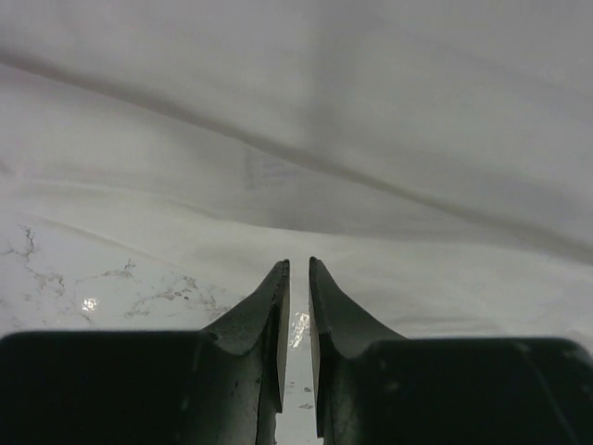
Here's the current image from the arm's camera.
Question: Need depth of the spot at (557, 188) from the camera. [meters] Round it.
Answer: approximately 0.16 meters

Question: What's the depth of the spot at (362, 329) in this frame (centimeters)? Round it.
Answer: approximately 8 centimeters

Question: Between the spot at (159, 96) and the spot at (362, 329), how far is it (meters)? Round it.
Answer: approximately 0.12 meters

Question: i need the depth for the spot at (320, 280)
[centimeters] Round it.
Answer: approximately 12 centimeters

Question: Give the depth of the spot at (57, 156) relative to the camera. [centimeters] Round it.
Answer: approximately 16 centimeters

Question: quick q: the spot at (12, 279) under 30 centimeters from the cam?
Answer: yes

